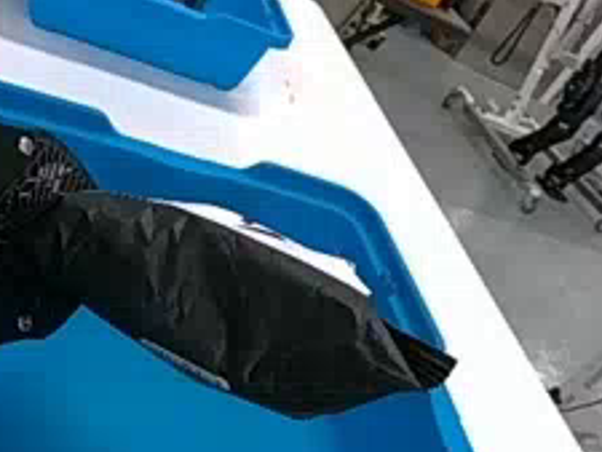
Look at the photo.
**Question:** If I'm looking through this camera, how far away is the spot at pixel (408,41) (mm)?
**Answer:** 4509 mm or so.

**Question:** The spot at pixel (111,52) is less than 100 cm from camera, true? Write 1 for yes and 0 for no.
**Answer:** 1

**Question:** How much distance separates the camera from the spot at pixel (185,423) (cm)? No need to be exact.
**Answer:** I'd estimate 26 cm.

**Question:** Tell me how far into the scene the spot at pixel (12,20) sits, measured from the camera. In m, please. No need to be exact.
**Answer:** About 0.46 m.

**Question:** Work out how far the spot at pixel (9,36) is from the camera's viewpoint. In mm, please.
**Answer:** The camera is 443 mm from the spot at pixel (9,36).

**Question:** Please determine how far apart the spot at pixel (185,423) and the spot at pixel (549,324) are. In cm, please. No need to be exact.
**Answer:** I get 223 cm.

